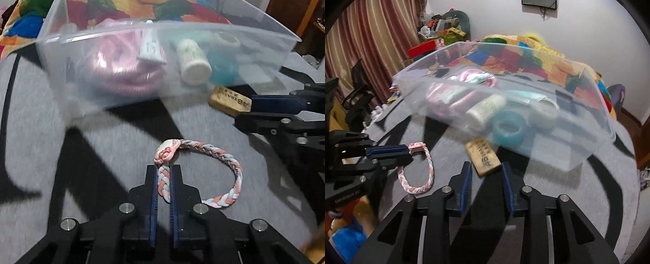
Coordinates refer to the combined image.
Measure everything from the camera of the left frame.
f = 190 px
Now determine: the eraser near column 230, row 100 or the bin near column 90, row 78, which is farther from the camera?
The eraser
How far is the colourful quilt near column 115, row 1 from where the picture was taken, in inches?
Approximately 7.9 in
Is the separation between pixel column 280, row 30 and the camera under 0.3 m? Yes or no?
Yes
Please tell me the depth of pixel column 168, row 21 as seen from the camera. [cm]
Approximately 25.8 cm
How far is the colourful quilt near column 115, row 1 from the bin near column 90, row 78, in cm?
Approximately 15.8 cm
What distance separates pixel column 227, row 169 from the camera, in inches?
Approximately 5.3 in
